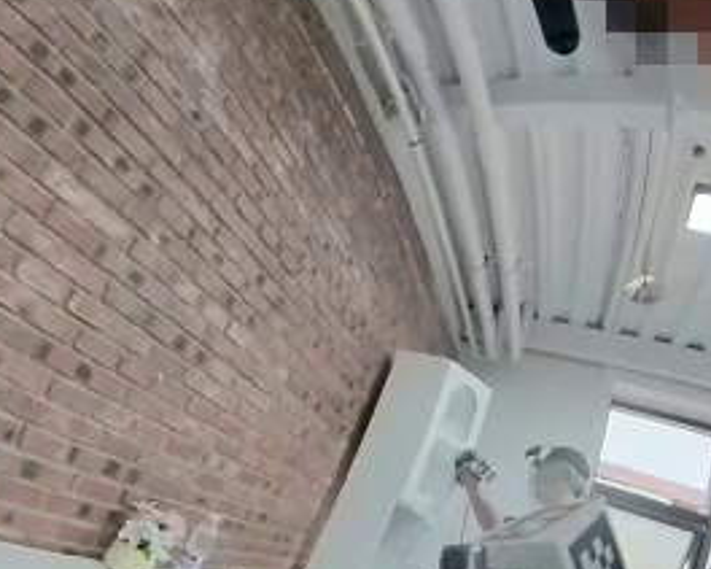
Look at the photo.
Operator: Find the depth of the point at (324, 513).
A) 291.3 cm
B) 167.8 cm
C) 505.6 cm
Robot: B
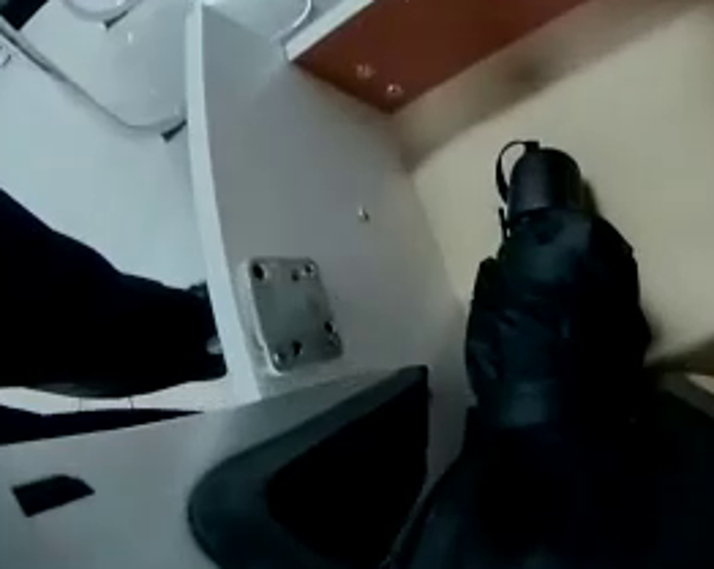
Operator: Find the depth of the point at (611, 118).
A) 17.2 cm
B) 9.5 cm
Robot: A
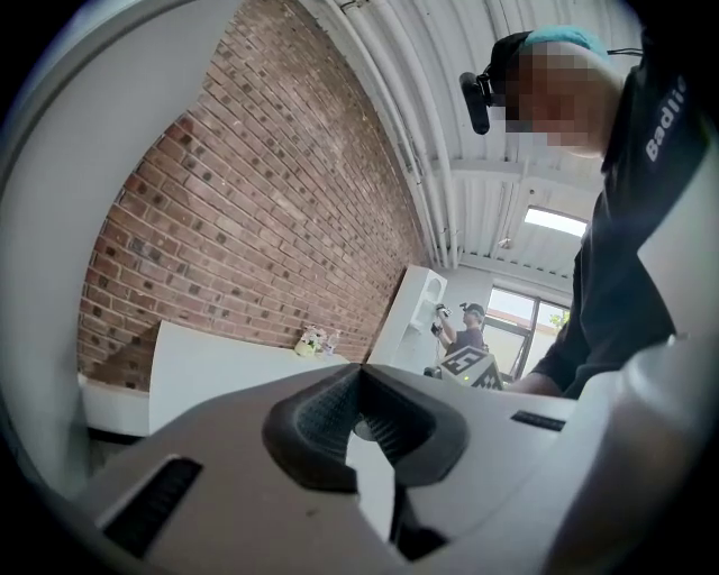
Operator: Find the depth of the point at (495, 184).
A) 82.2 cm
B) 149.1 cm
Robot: B
